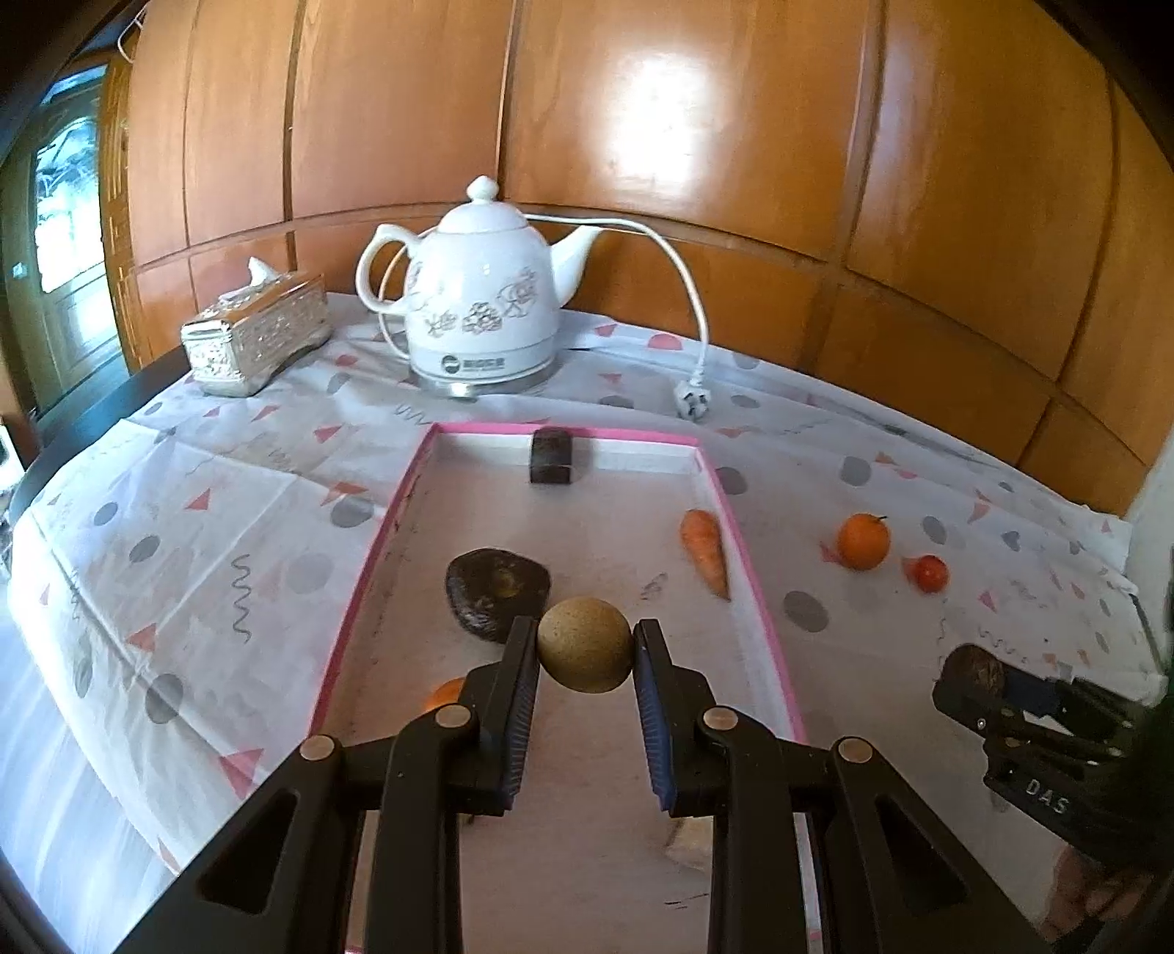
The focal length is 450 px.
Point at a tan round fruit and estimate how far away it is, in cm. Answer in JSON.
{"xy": [585, 643], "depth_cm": 10.5}
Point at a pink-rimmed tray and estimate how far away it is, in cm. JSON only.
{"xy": [734, 545], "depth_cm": 22.7}
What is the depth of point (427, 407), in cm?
34.5
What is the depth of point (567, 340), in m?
0.464
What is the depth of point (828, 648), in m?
0.212
